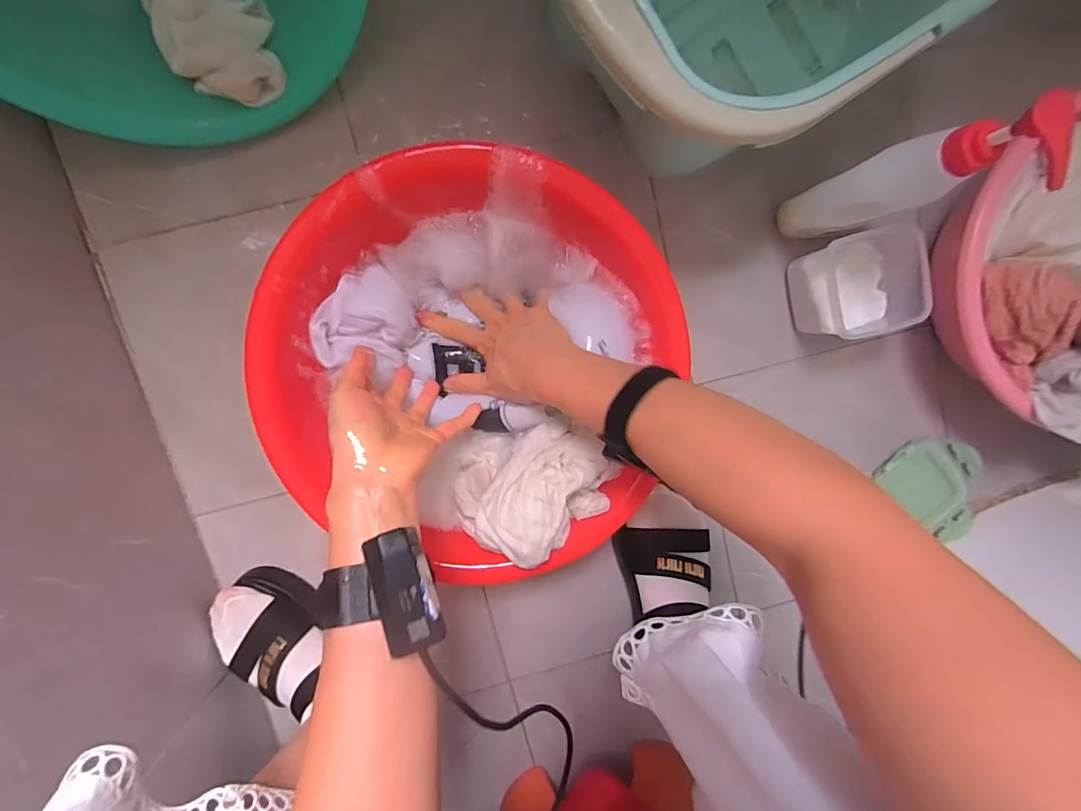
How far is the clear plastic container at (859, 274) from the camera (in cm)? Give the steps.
Endpoints: (785, 278), (930, 278)
Physical span ≈ 15.6 cm
Span in the image = 930 - 785 = 145 px
Focal length ≈ 480 px
Depth = focal length × physical span / span in the image = 480 × 15.6 / 145 = 51.6 cm
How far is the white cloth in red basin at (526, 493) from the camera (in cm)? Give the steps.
Endpoints: (456, 474), (617, 474)
Physical span ≈ 15.2 cm
Span in the image = 617 - 456 = 161 px
Depth = focal length × physical span / span in the image = 480 × 15.2 / 161 = 45.3 cm
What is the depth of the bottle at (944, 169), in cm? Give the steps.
Endpoints: (776, 224), (1080, 118)
Physical span ≈ 27.8 cm
Span in the image = √((1080 - 776)² + (224 - 118)²) = 322 px
Depth = focal length × physical span / span in the image = 480 × 27.8 / 322 = 41.4 cm
